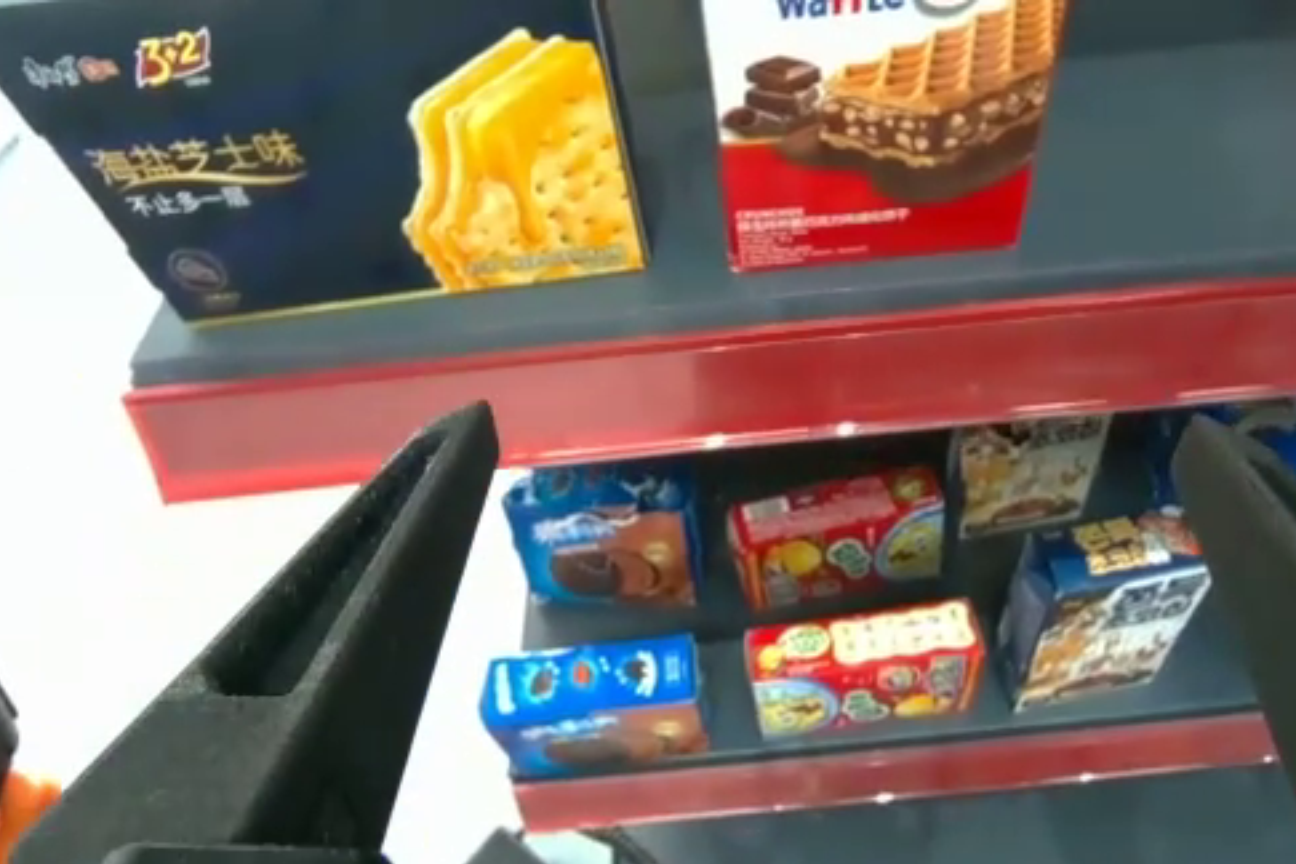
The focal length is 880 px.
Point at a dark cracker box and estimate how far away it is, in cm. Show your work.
Pixel: (369, 148)
Edge pixels: (65, 160), (628, 160)
Span in the image = 628 − 65 = 563 px
True span ≈ 15.8 cm
Depth = focal length × true span / span in the image = 880 × 15.8 / 563 = 24.7 cm
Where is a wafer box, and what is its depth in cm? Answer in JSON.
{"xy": [886, 121], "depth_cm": 24.8}
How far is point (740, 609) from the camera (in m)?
0.659
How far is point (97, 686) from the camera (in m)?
1.222
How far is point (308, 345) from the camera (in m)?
0.283
